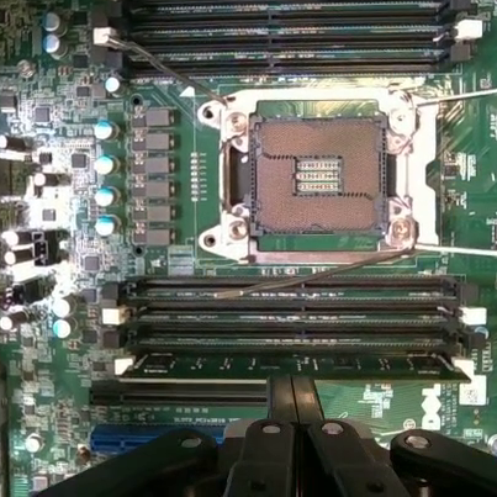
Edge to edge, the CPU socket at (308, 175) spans 0.086 m.
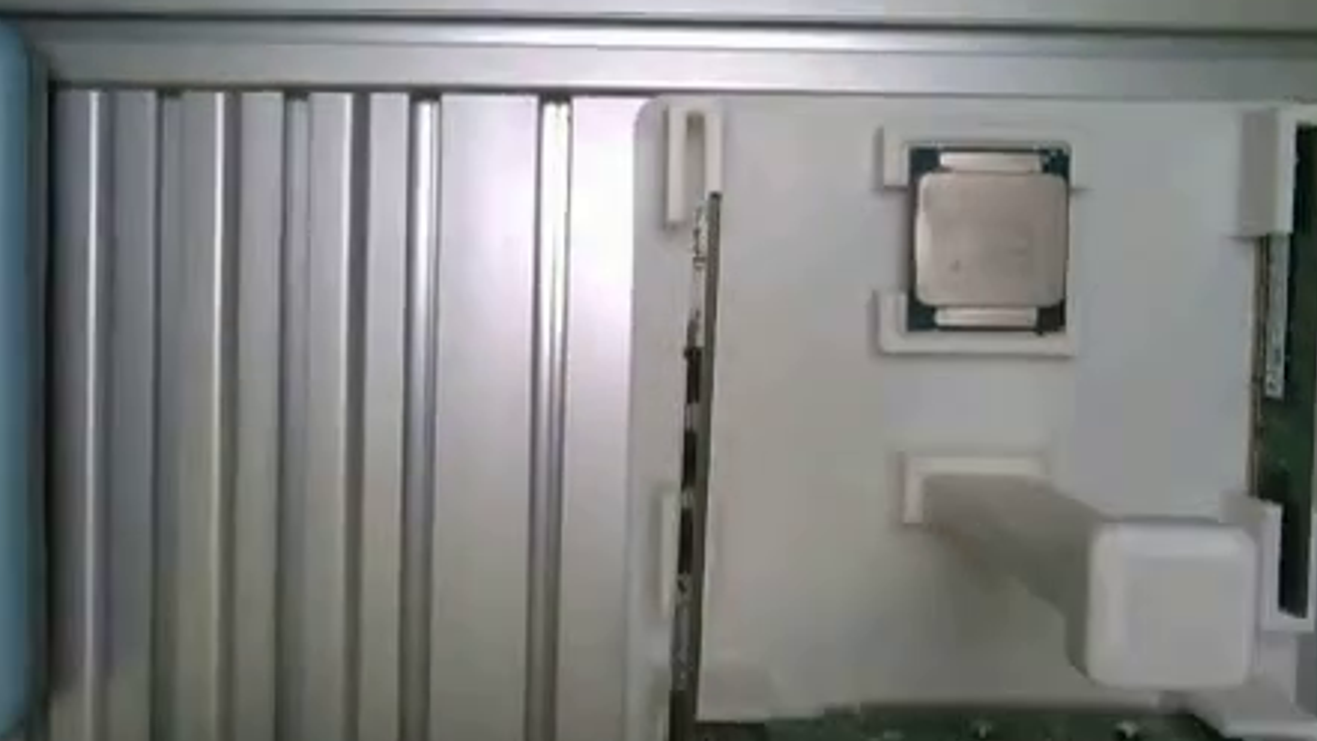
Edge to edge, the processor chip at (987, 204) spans 0.043 m.
